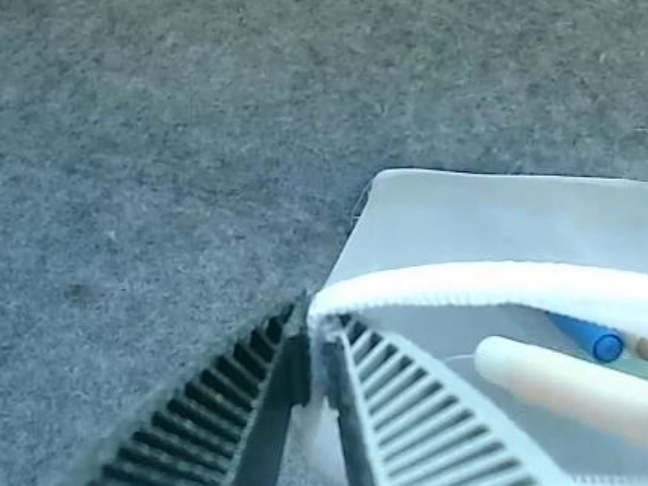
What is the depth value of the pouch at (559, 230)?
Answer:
27.8 cm
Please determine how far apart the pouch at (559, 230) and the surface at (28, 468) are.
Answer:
23.0 cm
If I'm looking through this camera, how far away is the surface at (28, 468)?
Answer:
27.0 cm
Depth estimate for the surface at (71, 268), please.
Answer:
28.7 cm
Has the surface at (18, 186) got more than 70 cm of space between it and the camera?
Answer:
No
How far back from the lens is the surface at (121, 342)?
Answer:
27.9 cm
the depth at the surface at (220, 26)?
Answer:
31.0 cm
